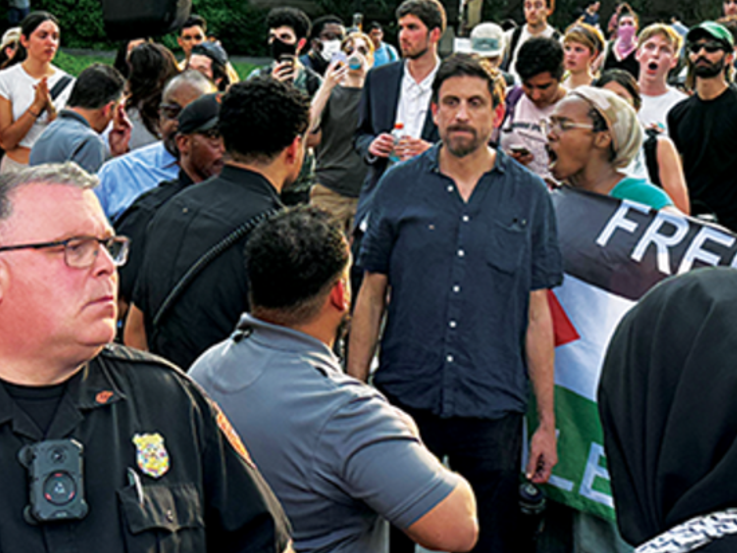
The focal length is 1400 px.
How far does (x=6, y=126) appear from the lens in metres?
9.06

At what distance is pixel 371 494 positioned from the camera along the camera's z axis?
10.8 feet

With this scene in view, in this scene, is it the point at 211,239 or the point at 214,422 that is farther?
the point at 211,239

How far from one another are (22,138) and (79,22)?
18.9 m

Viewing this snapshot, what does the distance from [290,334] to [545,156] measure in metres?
3.90

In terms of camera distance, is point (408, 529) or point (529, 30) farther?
point (529, 30)

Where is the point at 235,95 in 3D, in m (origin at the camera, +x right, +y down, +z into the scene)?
(-0.44, -0.60, 4.66)

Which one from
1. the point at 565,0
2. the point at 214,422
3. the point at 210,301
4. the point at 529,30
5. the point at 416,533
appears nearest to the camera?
the point at 214,422

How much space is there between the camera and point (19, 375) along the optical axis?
2.55m

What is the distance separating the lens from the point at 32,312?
8.36 ft

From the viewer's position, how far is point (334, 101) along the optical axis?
9265 mm

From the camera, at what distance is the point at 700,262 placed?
478cm

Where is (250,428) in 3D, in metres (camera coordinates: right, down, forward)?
(-0.28, 0.36, 3.35)

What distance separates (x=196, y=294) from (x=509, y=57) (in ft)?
34.1

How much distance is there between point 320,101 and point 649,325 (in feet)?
23.7

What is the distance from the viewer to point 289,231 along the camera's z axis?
11.6 feet

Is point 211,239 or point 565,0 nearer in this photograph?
point 211,239

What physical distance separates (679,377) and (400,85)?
618cm

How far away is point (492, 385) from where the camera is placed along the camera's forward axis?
15.2ft

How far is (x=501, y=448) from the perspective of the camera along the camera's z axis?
183 inches

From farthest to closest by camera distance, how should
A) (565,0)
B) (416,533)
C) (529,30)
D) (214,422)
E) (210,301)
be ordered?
(565,0) → (529,30) → (210,301) → (416,533) → (214,422)

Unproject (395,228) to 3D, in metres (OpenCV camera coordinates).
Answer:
(0.09, -0.17, 4.85)

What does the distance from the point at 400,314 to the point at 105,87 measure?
3230 millimetres
